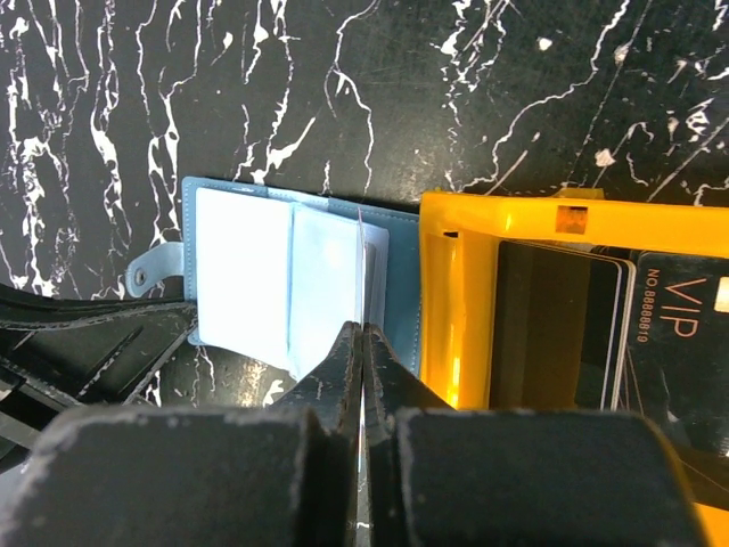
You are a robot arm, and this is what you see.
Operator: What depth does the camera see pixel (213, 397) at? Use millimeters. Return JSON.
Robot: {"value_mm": 300}
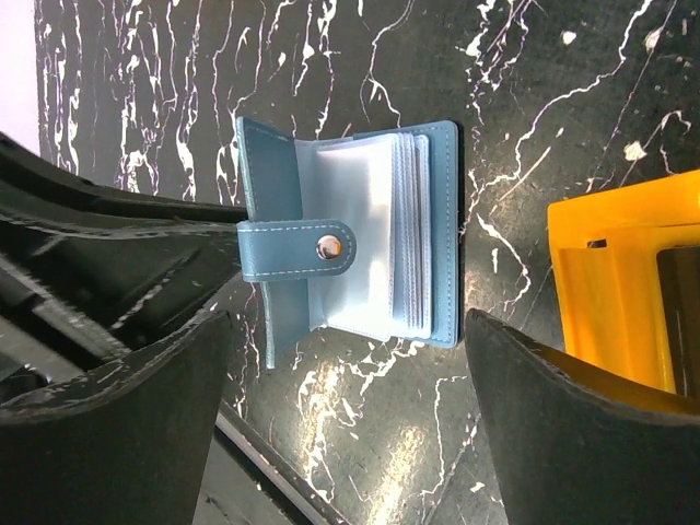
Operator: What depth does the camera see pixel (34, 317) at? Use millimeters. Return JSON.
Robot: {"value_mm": 159}
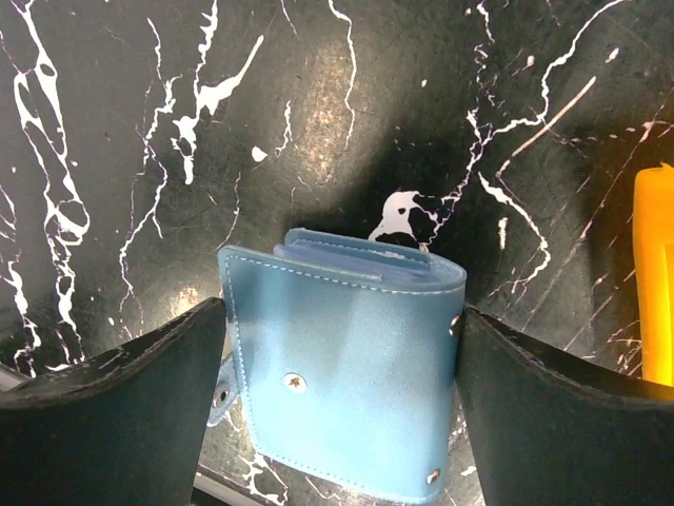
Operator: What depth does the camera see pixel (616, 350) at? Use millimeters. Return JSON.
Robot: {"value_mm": 142}
